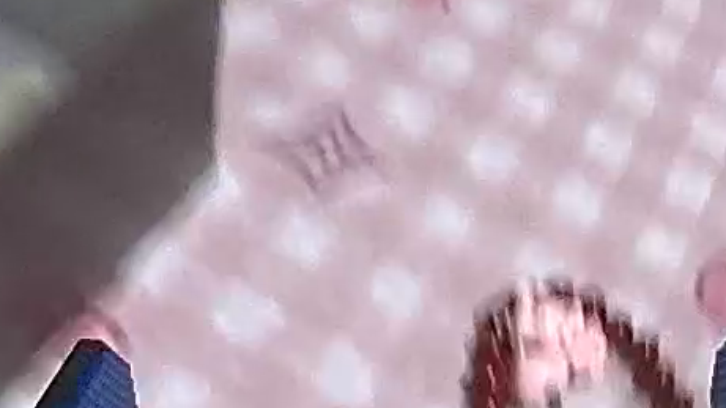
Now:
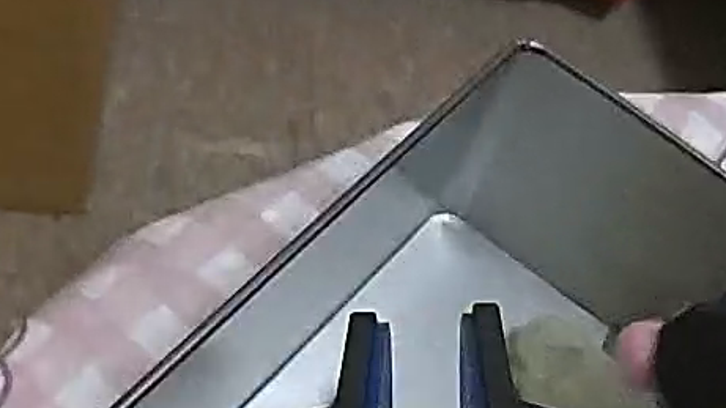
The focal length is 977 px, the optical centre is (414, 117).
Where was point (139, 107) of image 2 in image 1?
hidden
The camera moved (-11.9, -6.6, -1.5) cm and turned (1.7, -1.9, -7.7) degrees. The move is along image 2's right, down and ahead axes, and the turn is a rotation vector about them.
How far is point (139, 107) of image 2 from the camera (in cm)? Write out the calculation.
Match in image 1: hidden, so can't triangulate
Depth by eye ≈ 116.8 cm
